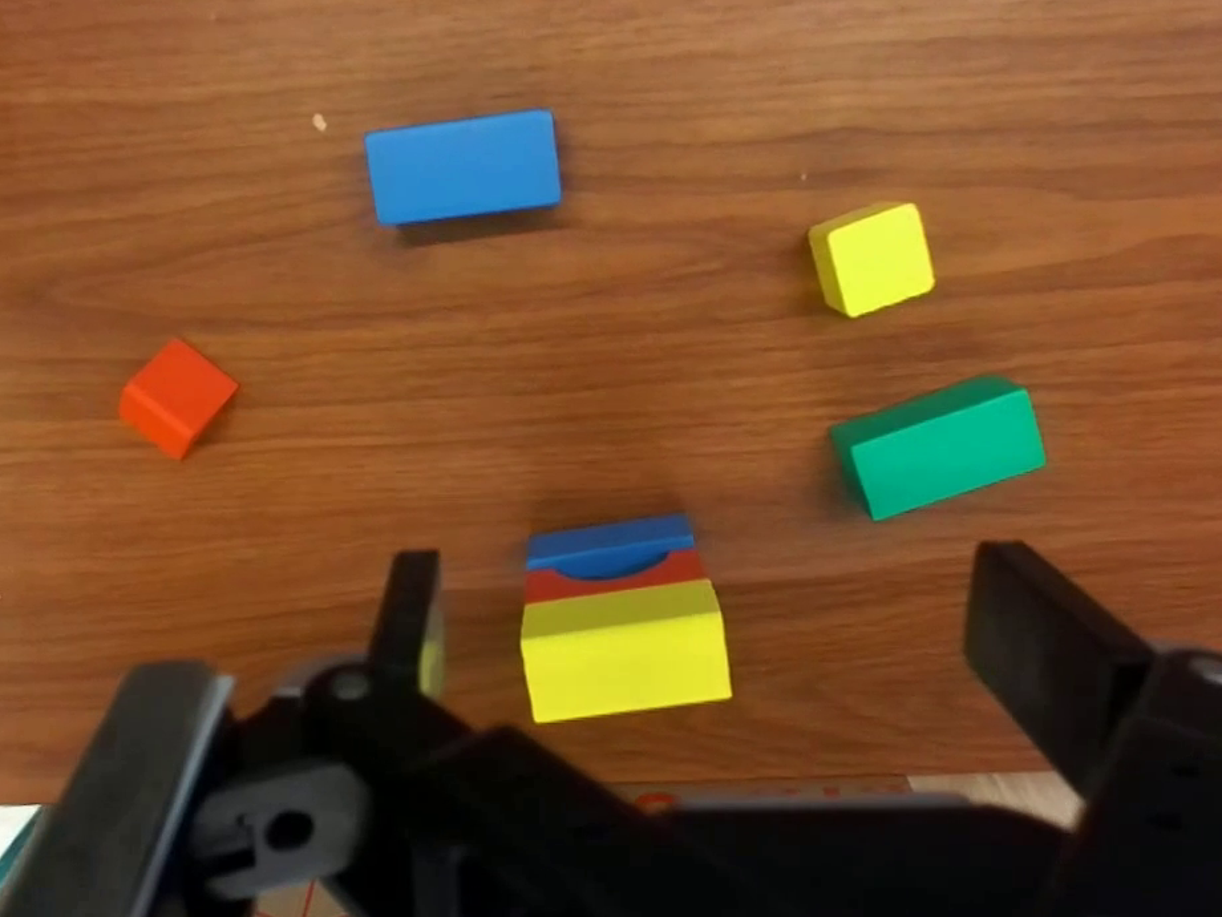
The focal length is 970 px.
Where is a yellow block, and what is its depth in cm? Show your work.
Pixel: (624, 650)
Opposite edges: (524, 665), (722, 638)
Size in the image = √((722 - 524)² + (665 - 638)²) = 200 px
True size ≈ 5.9 cm
Depth = focal length × true size / size in the image = 970 × 5.9 / 200 = 28.6 cm
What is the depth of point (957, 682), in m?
0.379
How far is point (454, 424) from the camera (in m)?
0.363
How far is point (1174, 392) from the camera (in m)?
0.344
